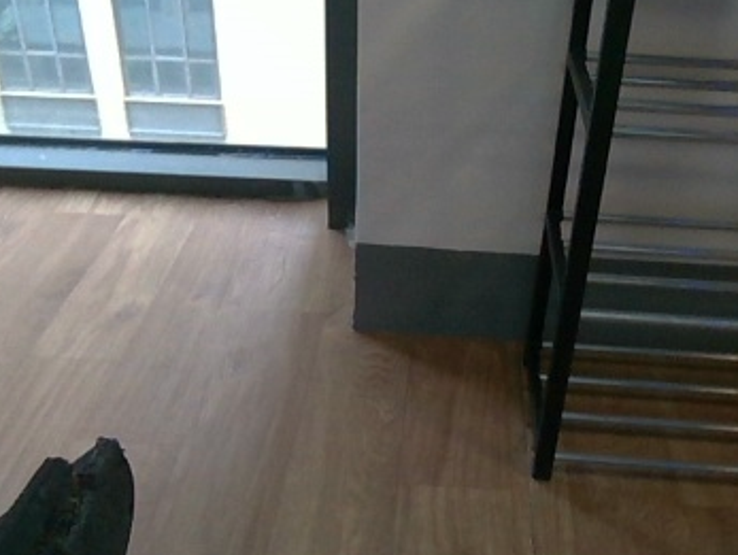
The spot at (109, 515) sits 9.2 centimeters from the camera.
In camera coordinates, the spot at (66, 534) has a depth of 8.2 centimeters.
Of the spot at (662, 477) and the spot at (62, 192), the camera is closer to the spot at (662, 477).
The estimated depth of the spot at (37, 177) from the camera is 138.7 centimeters.
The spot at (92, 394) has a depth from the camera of 91.0 centimeters.
